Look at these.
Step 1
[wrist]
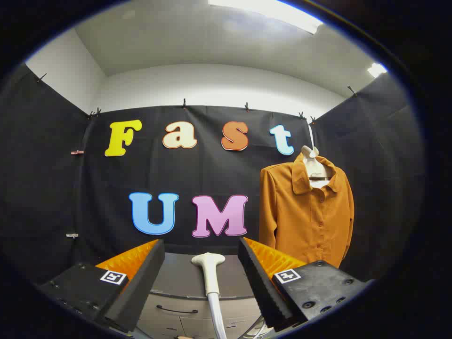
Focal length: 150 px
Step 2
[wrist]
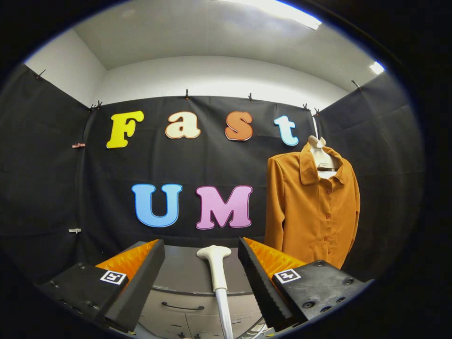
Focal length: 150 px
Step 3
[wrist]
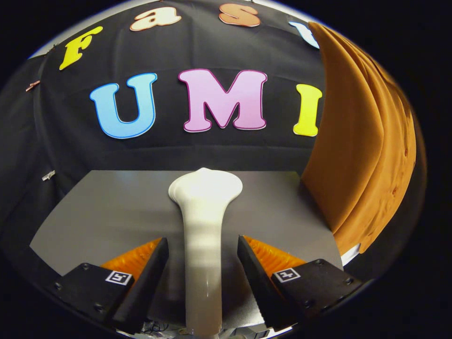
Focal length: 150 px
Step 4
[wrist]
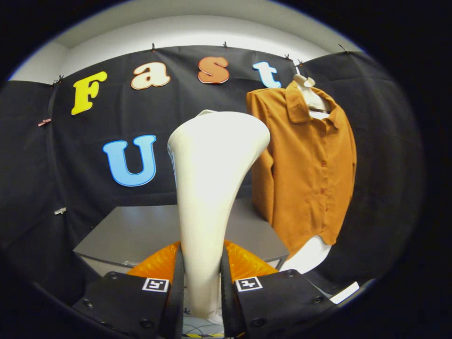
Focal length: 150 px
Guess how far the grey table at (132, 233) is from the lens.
361 millimeters.
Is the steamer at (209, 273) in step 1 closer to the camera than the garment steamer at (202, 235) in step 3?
No.
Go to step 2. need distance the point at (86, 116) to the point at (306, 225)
1695 millimeters.
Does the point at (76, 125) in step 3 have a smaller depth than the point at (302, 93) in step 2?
Yes.
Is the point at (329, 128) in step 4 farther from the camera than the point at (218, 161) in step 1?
No.
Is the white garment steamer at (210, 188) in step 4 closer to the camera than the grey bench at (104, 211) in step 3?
Yes.
